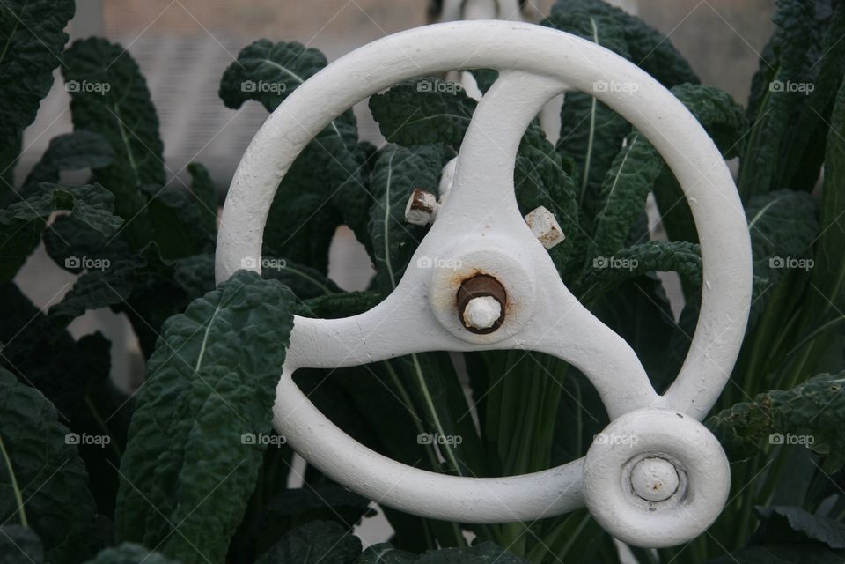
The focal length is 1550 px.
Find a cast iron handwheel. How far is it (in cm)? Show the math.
Position in the image: (541, 312)
Endpoints: (352, 52), (691, 537)
Size in pixels = sqrt((691 - 352)**2 + (537 - 52)**2) = 592 px
True size ~ 28.8 cm
Distance from the camera = focal length * true size / size in pixels = 1550 * 28.8 / 592 = 75.4 cm
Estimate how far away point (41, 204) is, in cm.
82.8
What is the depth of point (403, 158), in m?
0.91
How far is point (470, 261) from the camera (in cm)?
74.8
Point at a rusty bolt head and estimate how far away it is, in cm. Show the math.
Position in the image: (481, 304)
Endpoints: (481, 274), (481, 334)
Size in pixels = 334 - 274 = 60 px
True size ~ 2.9 cm
Distance from the camera = focal length * true size / size in pixels = 1550 * 2.9 / 60 = 74.9 cm
